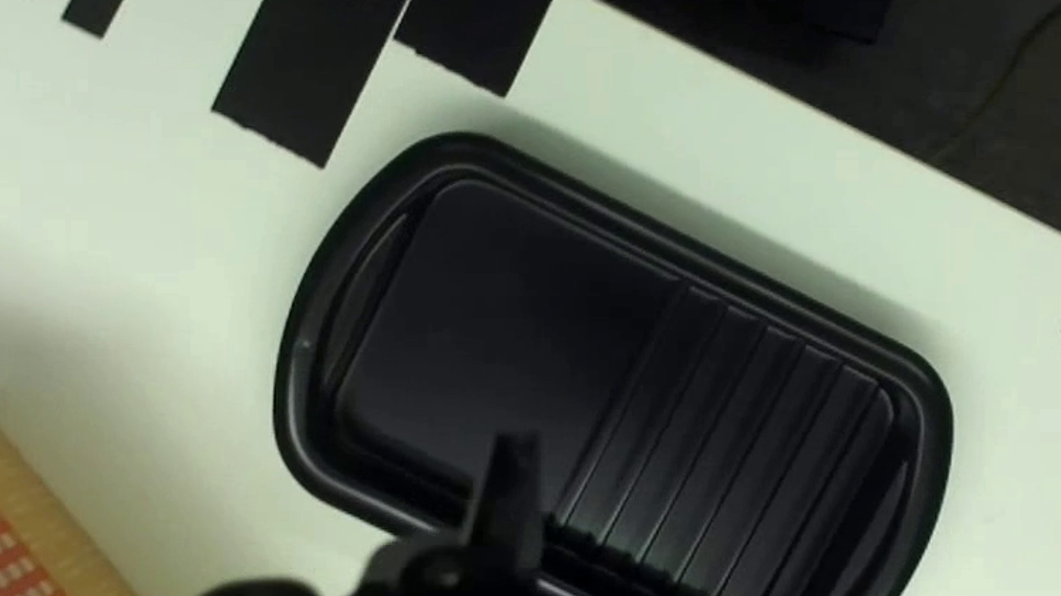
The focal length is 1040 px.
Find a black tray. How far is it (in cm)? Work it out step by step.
Location: (496, 288)
Edges: (308, 270), (913, 572)
Apparent size = √((913 - 308)² + (572 - 270)²) = 676 px
Real size ≈ 25.7 cm
Distance = focal length × real size / apparent size = 1040 × 25.7 / 676 = 39.5 cm
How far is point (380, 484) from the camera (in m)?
0.412
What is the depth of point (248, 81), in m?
0.406
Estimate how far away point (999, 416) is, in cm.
42.5
